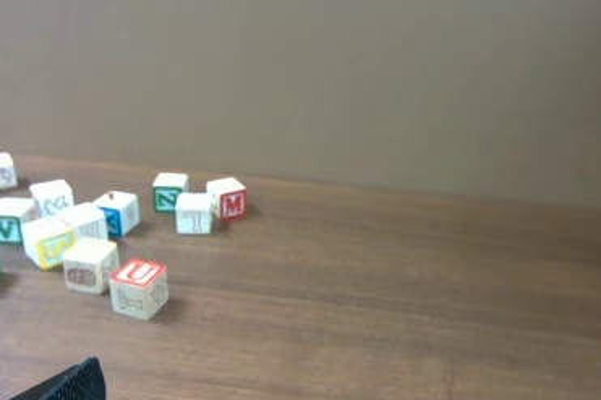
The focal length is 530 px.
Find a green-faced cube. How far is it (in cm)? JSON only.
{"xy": [12, 211], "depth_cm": 45.3}
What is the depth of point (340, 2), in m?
0.550
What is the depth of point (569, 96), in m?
0.583
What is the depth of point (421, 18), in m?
0.553
